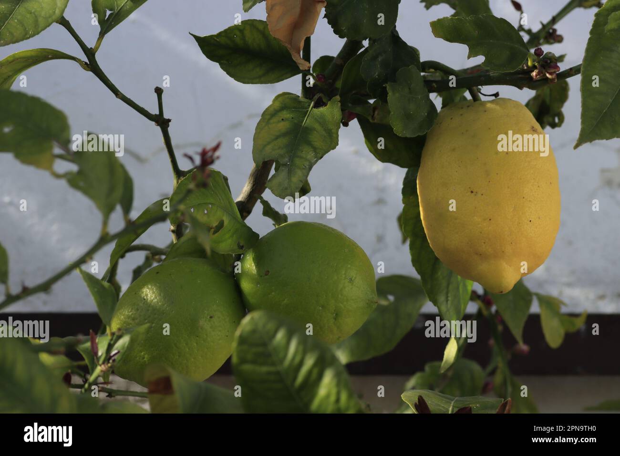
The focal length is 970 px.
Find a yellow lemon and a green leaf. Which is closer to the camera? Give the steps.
Yellow lemon: pixel (490, 191), depth: about 46.1 cm
Green leaf: pixel (427, 260), depth: about 53.8 cm
Comparison: 46.1 < 53.8
Answer: yellow lemon
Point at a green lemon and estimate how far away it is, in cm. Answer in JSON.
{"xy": [310, 278], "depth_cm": 46.2}
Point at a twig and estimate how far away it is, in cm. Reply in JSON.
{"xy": [497, 80], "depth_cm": 48.1}
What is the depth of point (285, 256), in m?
0.47
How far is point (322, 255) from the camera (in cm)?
46.7
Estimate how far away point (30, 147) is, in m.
0.32
